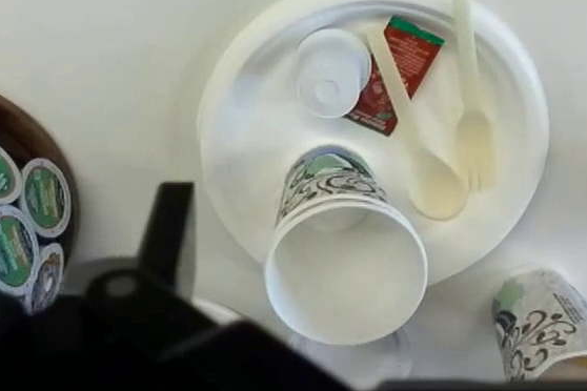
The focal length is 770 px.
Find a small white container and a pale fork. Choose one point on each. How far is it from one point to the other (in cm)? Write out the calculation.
Small white container: pixel (332, 69), depth ≈ 47.7 cm
Pale fork: pixel (474, 138), depth ≈ 50.1 cm
Gap across the image ≈ 10.4 cm
Depth gap = 50.1 − 47.7 = 2.4 cm
Distance = √(gap across the image² + depth gap²) = √(10.4² + 2.4²) = 10.7 cm
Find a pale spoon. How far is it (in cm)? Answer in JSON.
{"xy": [437, 182], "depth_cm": 51.4}
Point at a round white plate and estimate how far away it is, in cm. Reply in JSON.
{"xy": [249, 164], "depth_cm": 51.8}
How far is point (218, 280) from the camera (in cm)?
56.6
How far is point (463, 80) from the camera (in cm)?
48.0
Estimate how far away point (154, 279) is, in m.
0.118
